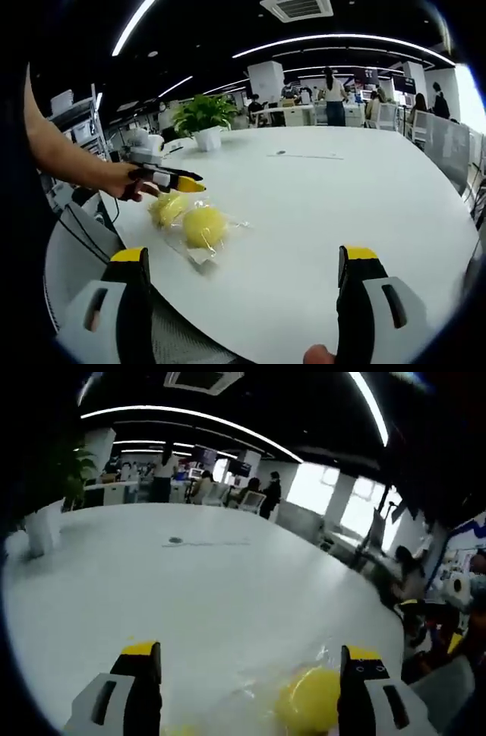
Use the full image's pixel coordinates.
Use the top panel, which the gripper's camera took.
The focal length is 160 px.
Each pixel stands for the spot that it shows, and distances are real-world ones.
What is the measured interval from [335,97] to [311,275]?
9.475 ft

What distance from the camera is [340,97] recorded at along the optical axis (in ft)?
6.89

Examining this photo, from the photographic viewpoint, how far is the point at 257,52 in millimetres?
3928

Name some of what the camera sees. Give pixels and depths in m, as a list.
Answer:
- big round white table (364, 205): 0.260 m
- potted plant (201, 118): 0.776 m

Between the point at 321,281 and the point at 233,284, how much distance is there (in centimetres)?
12.1

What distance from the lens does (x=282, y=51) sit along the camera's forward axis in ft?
12.74

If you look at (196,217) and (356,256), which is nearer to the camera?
(356,256)

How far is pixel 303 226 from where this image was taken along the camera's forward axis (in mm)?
263

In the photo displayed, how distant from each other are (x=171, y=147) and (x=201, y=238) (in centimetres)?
132.8

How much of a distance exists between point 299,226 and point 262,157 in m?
0.40

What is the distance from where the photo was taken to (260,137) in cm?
96.2

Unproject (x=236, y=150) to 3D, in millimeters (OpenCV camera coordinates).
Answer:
(-39, -151, 808)

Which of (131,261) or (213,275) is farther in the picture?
(213,275)

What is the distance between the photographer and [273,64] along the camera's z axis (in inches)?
173.59

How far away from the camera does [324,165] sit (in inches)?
18.07

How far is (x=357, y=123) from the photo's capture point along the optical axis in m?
2.34

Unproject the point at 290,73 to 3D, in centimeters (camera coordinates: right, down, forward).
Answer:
(189.4, -432.9, 533.1)

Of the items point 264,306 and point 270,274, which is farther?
point 270,274
